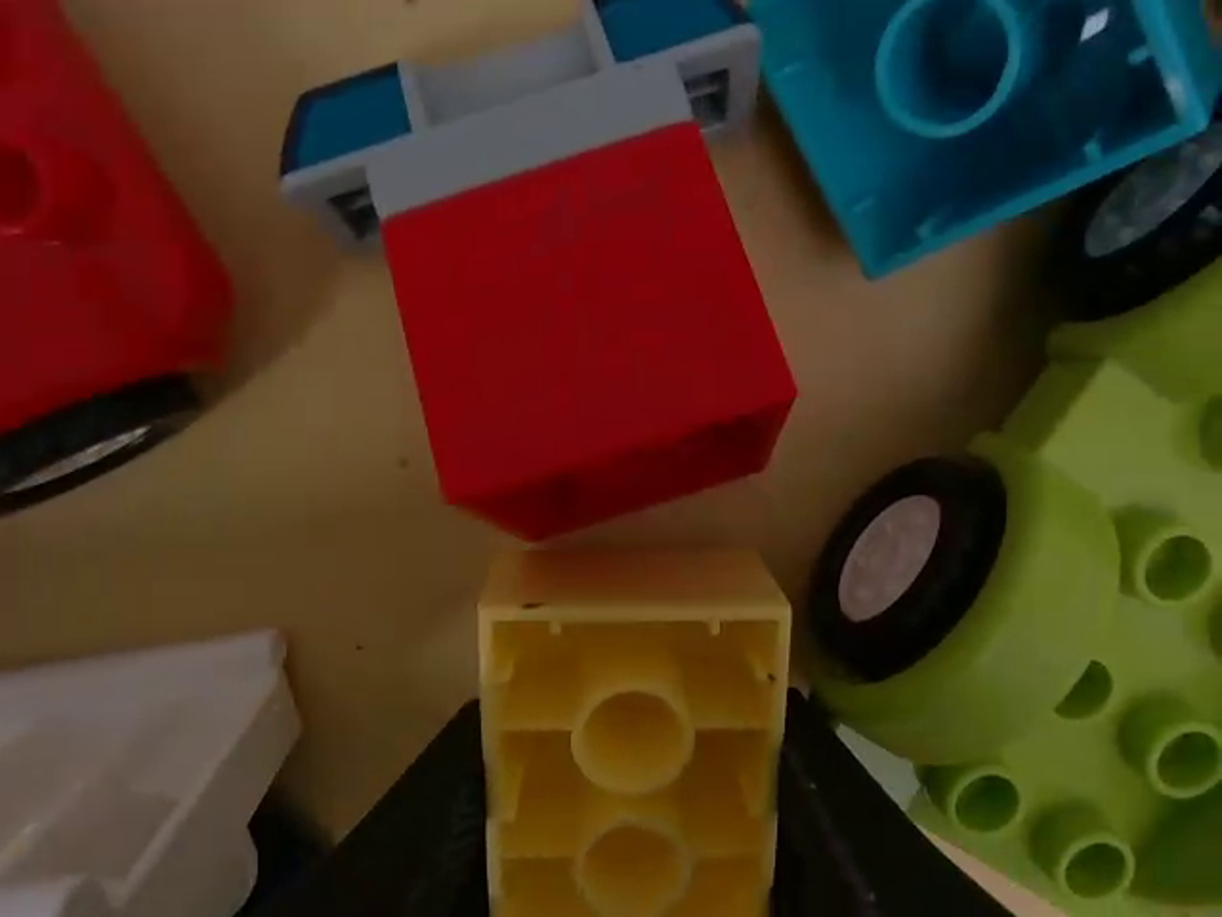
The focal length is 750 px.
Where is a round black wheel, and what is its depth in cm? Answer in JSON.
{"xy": [902, 572], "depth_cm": 8.6}
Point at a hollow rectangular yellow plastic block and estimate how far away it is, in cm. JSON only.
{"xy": [634, 667], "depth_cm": 7.5}
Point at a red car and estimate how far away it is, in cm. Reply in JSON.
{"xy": [117, 304], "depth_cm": 7.6}
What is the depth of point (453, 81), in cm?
8.2
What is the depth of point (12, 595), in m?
0.103
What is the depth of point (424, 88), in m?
0.081
